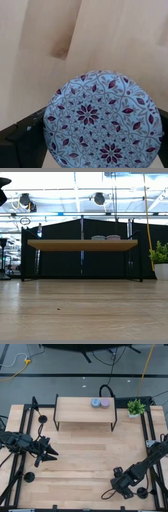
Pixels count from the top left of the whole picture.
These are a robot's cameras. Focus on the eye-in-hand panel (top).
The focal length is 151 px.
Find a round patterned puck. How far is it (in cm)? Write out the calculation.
Pixel: (103, 118)
Endpoints: (43, 119), (160, 119)
Span in pixels = 160 - 43 = 117 px
Physical span: about 6.1 cm
Depth = focal length * physical span / span in pixels = 151 * 6.1 / 117 = 7.9 cm
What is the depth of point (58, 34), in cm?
13.5
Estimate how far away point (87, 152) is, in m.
0.081
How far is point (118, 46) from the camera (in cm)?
12.6
